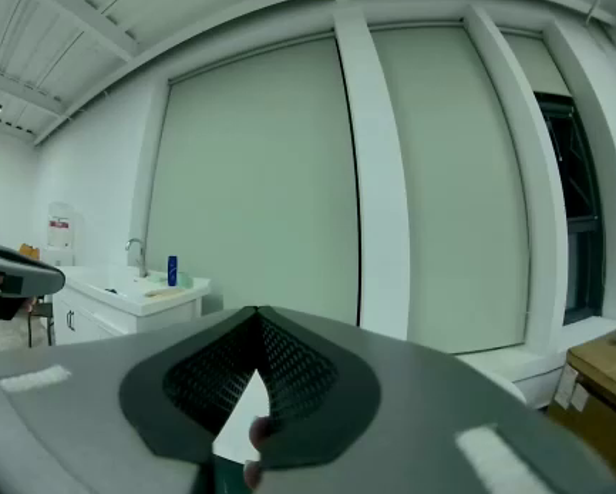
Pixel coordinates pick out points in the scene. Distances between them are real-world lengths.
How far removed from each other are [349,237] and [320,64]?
1076mm

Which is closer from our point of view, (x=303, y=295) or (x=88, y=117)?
(x=303, y=295)

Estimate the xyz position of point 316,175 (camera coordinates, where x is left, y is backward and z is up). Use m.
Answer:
(-0.052, -1.102, 0.373)

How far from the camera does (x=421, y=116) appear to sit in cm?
97.0

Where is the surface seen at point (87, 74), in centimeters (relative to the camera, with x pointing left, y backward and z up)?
(233.7, -107.9, 179.5)

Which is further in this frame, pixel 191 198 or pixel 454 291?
pixel 191 198

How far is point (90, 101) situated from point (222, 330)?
3.351 m

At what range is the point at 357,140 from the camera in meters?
0.931

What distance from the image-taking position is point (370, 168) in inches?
36.38

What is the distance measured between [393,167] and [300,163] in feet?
1.586

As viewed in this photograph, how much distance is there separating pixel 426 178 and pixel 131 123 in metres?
2.152

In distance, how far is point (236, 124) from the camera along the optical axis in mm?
1184

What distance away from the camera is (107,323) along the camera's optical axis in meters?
0.727

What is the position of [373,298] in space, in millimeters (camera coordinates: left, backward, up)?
(-284, -947, -223)

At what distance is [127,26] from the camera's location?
0.805 metres

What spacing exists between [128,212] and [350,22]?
200.5 cm

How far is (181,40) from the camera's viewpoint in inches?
39.20

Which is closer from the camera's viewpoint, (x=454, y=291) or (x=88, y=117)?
(x=454, y=291)

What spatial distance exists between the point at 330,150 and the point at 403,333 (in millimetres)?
946

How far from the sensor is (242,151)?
1.181 metres

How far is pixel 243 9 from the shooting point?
86.4cm
